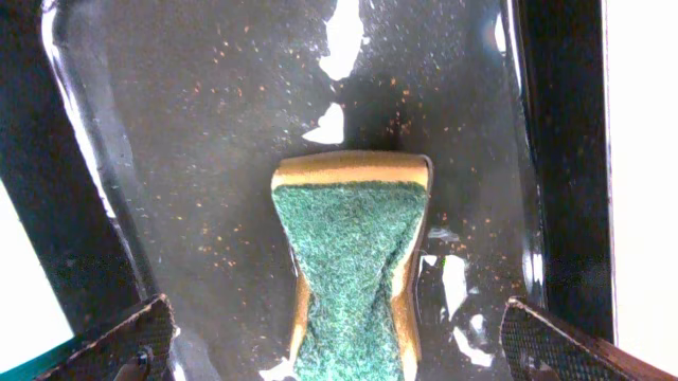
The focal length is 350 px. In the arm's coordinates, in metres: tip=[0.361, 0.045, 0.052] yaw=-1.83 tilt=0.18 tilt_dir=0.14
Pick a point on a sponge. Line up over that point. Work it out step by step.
Sponge: at (350, 194)
Going straight down, the gripper lands at: (340, 275)
Gap right in the image ≈ 0.003 m
Gap up in the image ≈ 0.028 m
Image right, in the arm's axes = (cos(yaw), sin(yaw)) = (cos(-1.83), sin(-1.83)) = (-0.256, -0.967)
Image up, in the arm's axes = (-sin(yaw), cos(yaw)) = (0.967, -0.256)
Move = gap right · image right + gap up · image up = 0.003 · (-0.256, -0.967) + 0.028 · (0.967, -0.256) = (0.026, -0.010) m
New position = tip + move = (0.361, 0.045) + (0.026, -0.010) = (0.387, 0.035) m
Distance to move = √(0.026² + (-0.010)²) = 0.028 m
Lined up before moving (within 0.02 m)? 0.028 ≥ 0.02, so no
